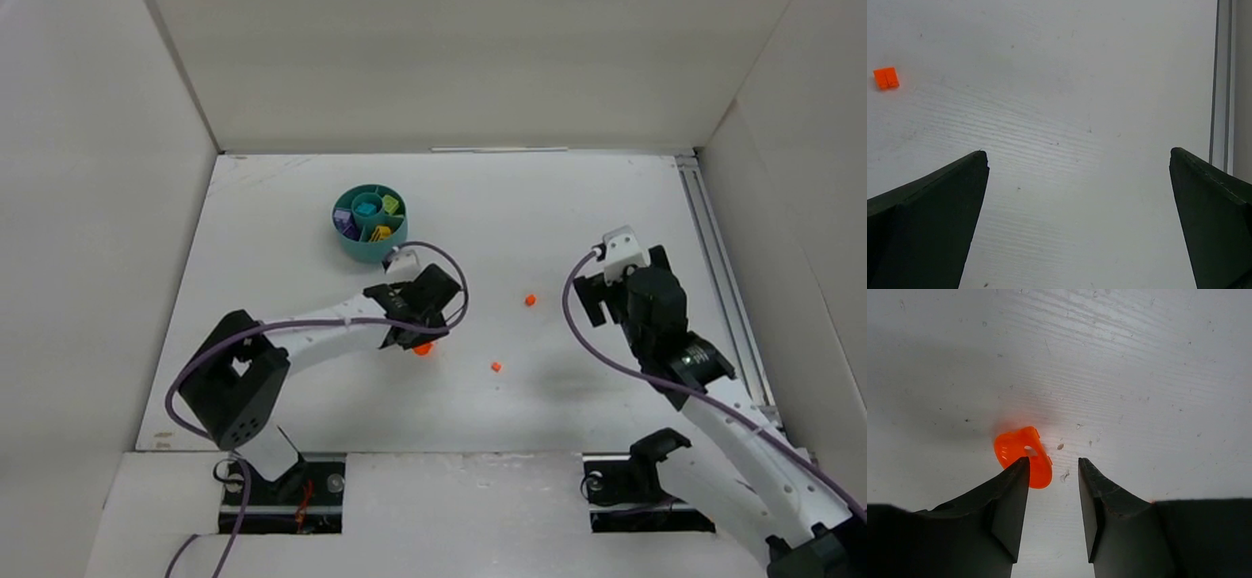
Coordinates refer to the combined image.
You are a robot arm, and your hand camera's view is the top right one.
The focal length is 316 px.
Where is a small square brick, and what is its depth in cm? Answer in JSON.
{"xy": [886, 78], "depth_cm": 26.3}
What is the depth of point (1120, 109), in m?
0.377
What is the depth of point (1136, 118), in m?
0.384
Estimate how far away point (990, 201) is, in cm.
29.1
